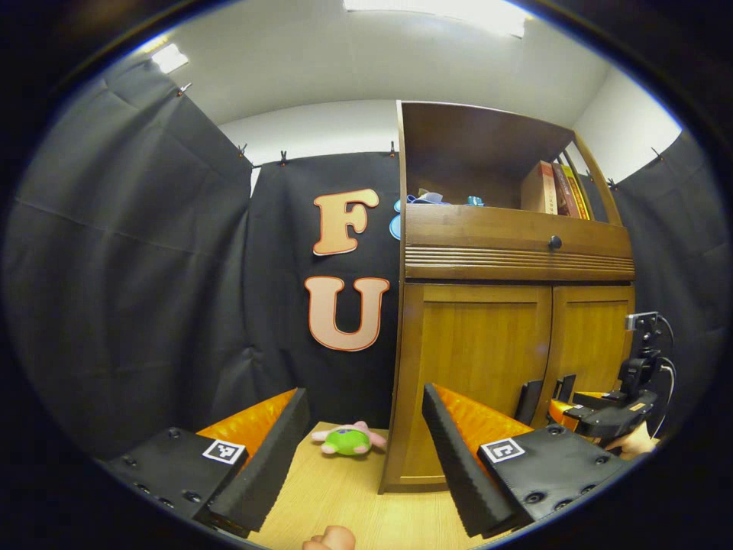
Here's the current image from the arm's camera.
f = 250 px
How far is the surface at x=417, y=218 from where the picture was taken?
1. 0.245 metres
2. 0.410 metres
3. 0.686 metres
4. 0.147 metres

2. 0.410 metres

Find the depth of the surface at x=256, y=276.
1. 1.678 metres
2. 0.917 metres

2. 0.917 metres

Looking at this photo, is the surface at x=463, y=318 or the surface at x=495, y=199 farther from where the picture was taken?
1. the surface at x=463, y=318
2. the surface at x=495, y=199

2. the surface at x=495, y=199

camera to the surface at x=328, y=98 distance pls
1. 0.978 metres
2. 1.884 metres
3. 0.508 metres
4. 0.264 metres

2. 1.884 metres

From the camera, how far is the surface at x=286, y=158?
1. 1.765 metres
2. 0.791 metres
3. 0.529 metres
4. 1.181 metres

4. 1.181 metres

